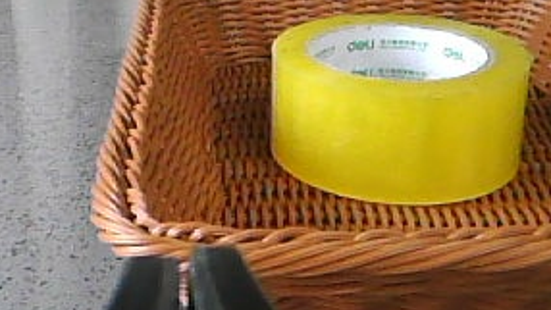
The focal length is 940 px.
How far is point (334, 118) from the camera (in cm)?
39.1
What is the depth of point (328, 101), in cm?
39.1
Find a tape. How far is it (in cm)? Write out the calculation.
Position in the image: (399, 108)
Opposite edges: (272, 109), (523, 109)
Size in pixels = 523 − 272 = 251 px
Actual size ≈ 10.6 cm
Depth = focal length × actual size ÷ size in pixels = 940 × 10.6 ÷ 251 = 39.7 cm
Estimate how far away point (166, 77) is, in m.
0.430
